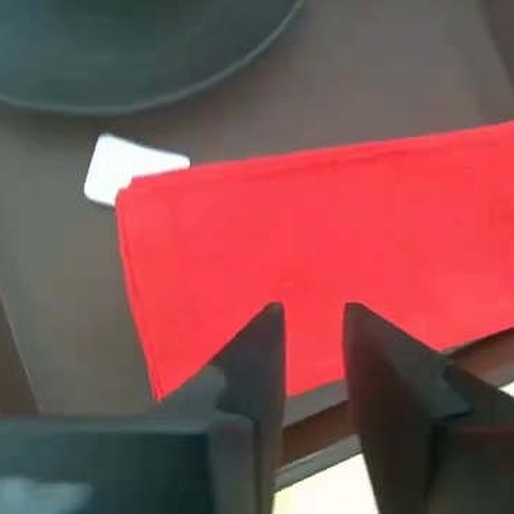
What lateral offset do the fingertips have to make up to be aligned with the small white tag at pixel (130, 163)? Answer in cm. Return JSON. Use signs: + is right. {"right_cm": -8.3}
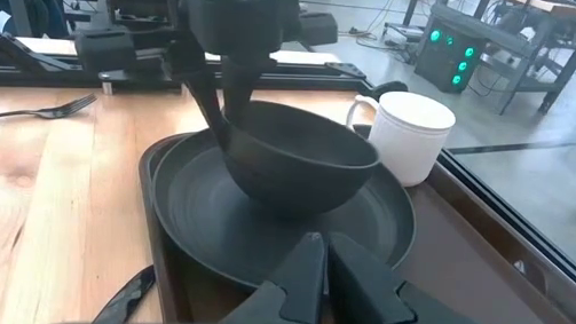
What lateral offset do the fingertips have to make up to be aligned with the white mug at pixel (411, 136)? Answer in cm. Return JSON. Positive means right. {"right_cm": 12.2}
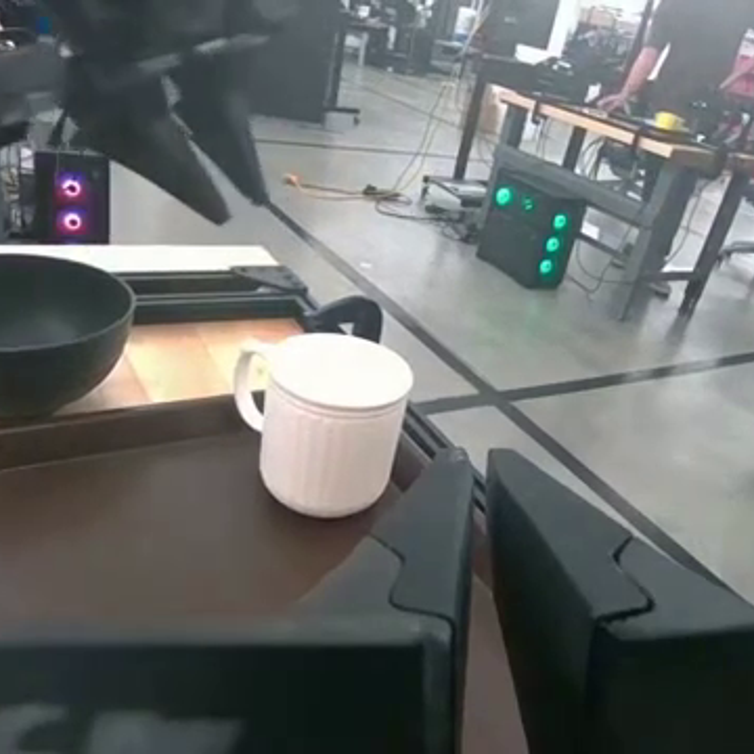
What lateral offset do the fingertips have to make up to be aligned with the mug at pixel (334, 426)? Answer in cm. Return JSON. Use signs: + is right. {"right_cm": -5.8}
